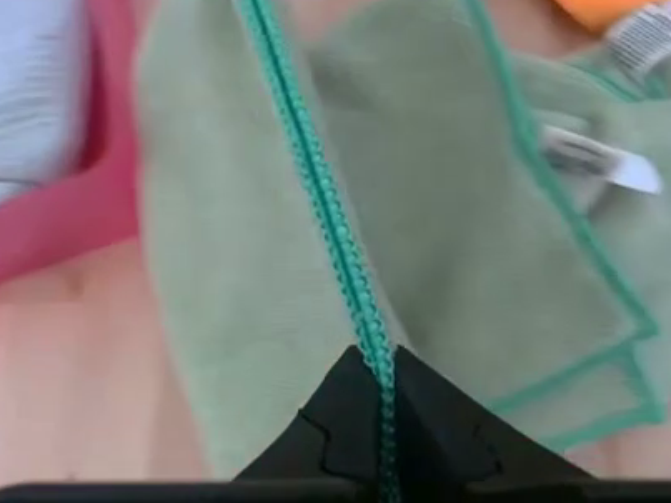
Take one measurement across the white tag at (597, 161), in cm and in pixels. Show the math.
Physical size ≈ 4.4 cm
Edge pixels: (543, 145), (661, 181)
Size in the image = √((661 − 543)² + (181 − 145)²) = 123 px
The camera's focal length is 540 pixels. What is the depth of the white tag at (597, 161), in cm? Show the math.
Distance from the camera = focal length × physical size / size in the image = 540 × 4.4 / 123 = 19.3 cm
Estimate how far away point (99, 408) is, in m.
0.250
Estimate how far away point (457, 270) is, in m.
0.208
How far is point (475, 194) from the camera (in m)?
0.211
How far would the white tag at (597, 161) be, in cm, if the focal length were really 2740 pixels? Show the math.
Distance from the camera = focal length × physical size / size in the image = 2740 × 4.4 / 123 = 98.0 cm
